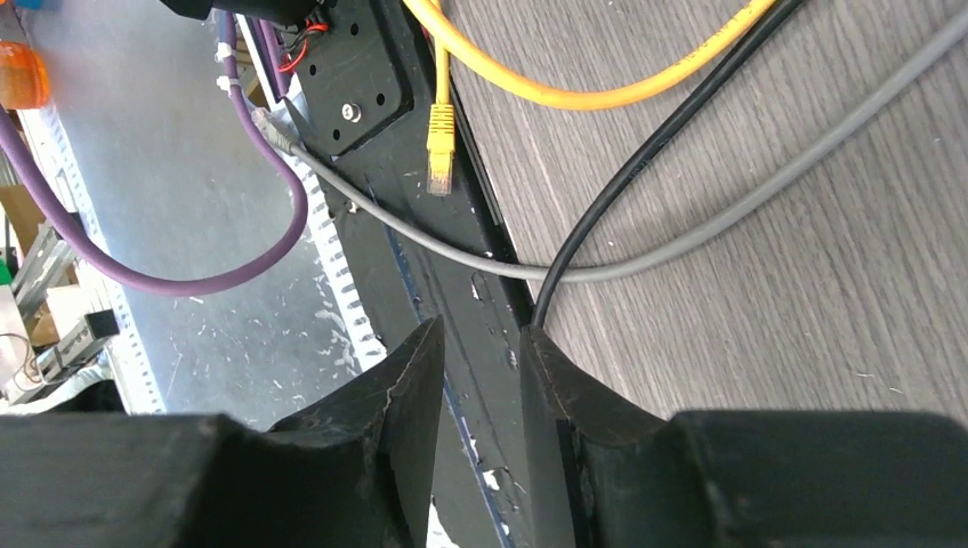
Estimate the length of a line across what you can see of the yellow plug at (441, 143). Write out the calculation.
Real span ≈ 4.4 cm
Endpoints: (441, 104), (441, 195)
Span in pixels = 195 − 104 = 91 px
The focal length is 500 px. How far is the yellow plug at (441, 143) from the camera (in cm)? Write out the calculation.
Distance = focal length × real span ÷ span in pixels = 500 × 4.4 ÷ 91 = 24.2 cm
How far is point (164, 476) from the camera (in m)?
0.032
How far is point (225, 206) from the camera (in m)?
0.375
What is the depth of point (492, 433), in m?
0.271
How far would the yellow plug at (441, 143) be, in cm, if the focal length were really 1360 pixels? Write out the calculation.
Distance = focal length × real span ÷ span in pixels = 1360 × 4.4 ÷ 91 = 65.8 cm
